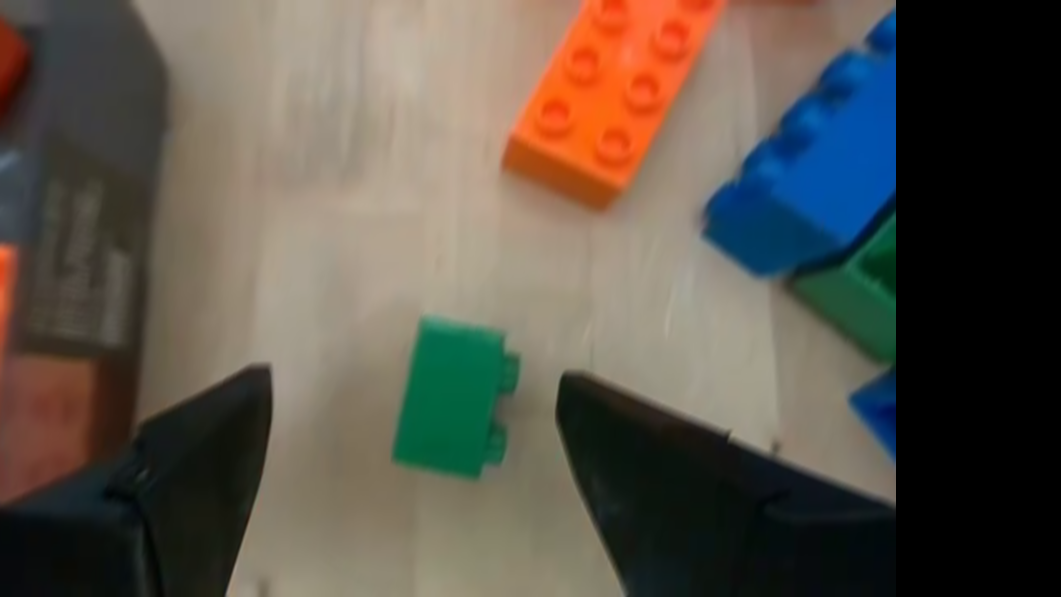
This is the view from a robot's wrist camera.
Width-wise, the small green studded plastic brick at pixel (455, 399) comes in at 19 mm.
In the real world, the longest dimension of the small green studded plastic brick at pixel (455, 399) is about 32 mm.
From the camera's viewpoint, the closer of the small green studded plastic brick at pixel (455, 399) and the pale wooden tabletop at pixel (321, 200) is the small green studded plastic brick.
